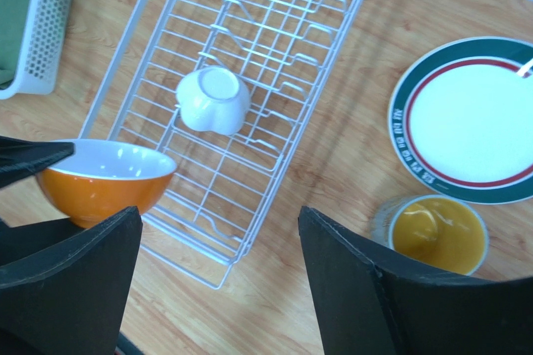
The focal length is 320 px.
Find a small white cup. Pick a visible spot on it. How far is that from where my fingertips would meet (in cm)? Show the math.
Where the fingertips would meet: pixel (219, 212), depth ~ 14.9 cm
Small white cup: pixel (213, 99), depth ~ 37.6 cm
Ahead = object depth - fingertip depth = 37.6 - 14.9 = 22.7 cm
Right of the fingertips ~ -0.8 cm
Down from the fingertips ~ -10.6 cm
Total distance = sqrt(ahead**2 + right**2 + down**2) = sqrt(22.7**2 + (-0.8)**2 + (-10.6)**2) = 25.1 cm
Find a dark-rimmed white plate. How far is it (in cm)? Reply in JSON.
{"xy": [474, 117], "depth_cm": 39.2}
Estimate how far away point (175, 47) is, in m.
0.523
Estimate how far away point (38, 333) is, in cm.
6.7
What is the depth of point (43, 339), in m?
0.069
